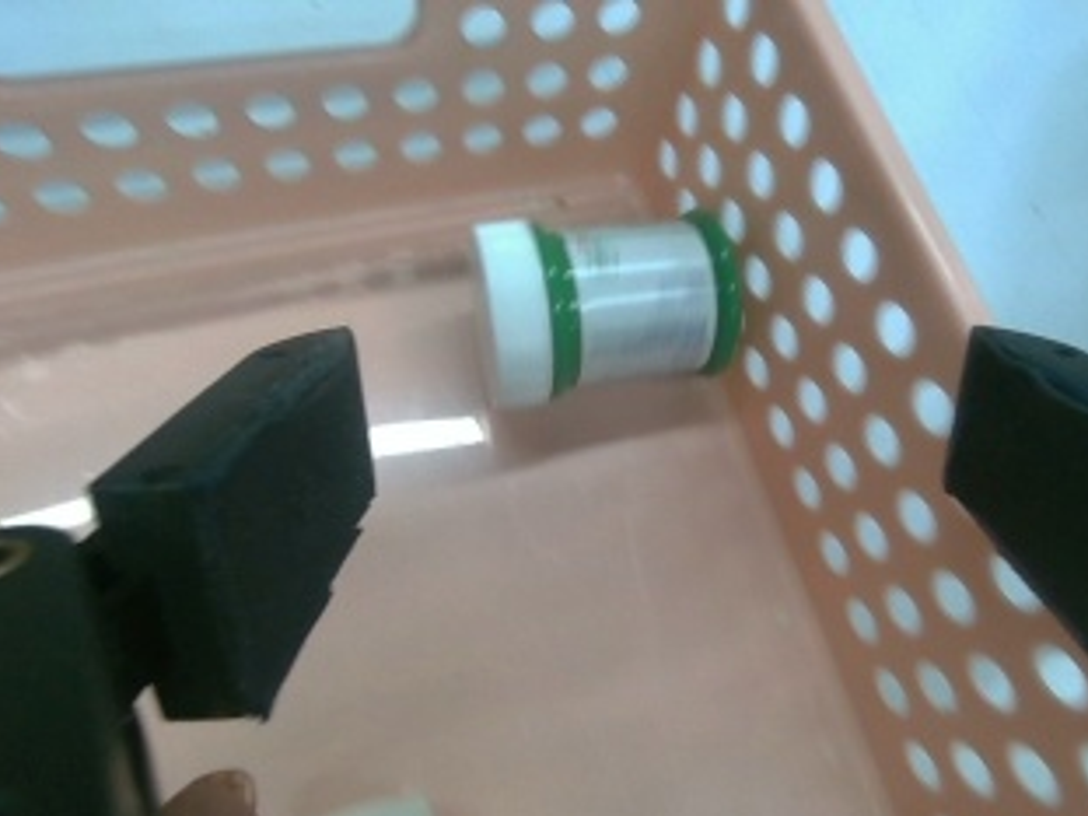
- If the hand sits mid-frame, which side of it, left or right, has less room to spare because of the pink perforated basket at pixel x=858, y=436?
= right
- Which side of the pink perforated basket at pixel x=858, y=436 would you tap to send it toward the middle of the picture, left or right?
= right
